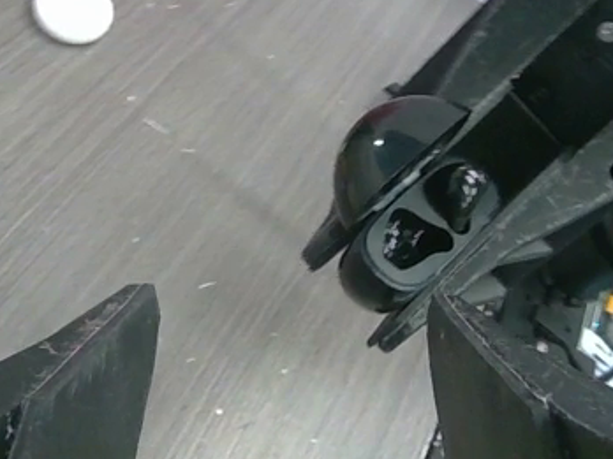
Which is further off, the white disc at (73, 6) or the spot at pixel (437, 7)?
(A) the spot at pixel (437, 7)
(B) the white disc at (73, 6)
(A)
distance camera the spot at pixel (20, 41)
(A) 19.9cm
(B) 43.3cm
(B)
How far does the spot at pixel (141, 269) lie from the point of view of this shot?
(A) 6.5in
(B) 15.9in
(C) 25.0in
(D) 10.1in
(B)
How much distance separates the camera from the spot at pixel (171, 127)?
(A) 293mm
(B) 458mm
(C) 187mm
(B)
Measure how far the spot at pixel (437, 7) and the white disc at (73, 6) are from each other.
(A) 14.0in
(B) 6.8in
(A)
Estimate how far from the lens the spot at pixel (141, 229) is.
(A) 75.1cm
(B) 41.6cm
(B)
